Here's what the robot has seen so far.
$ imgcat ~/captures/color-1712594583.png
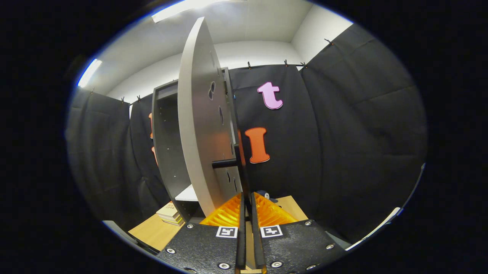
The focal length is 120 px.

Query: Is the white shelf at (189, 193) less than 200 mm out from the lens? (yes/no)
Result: No.
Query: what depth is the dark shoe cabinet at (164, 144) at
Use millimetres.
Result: 500
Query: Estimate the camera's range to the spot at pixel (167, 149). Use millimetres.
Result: 516
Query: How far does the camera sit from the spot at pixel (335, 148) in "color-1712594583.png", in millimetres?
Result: 836
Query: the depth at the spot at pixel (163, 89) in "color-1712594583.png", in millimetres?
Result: 458
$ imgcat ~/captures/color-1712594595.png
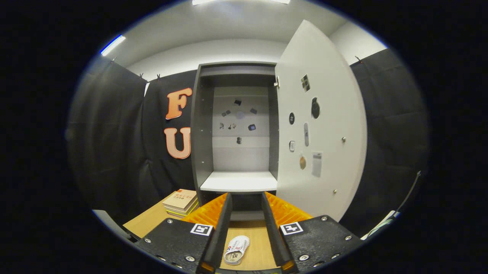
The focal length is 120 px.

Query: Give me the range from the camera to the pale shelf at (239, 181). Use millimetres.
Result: 537
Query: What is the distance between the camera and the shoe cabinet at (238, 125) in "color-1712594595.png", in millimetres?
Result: 722
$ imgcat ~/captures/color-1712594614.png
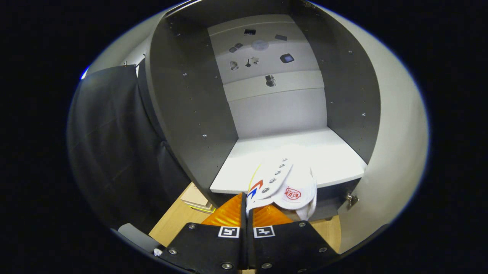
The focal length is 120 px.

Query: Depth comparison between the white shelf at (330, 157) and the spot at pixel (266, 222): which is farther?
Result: white shelf at (330, 157)
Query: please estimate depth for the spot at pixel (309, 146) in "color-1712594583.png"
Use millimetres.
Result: 908
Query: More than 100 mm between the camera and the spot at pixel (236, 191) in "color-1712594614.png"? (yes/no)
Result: Yes.
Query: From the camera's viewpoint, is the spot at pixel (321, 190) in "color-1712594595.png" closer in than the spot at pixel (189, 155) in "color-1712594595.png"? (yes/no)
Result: Yes.
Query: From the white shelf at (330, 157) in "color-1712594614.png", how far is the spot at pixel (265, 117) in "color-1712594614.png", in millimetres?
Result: 261
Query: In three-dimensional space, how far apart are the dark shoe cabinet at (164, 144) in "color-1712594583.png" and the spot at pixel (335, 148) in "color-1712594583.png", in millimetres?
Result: 1156
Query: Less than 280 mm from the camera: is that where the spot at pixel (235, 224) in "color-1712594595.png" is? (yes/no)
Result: No.
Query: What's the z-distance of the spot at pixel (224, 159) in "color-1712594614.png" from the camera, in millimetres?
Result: 329
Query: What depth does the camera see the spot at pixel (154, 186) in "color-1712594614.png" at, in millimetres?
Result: 712
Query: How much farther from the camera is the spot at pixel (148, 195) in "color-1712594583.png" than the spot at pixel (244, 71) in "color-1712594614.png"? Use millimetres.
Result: 464
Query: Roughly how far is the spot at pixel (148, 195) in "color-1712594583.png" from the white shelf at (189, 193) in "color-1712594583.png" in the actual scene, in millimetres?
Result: 829
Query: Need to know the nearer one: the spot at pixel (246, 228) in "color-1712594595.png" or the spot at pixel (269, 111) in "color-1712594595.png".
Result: spot at pixel (246, 228) in "color-1712594595.png"
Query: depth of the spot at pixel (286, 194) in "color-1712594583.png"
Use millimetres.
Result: 906
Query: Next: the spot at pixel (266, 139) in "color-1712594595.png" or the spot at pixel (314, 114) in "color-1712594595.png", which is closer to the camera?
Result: spot at pixel (314, 114) in "color-1712594595.png"
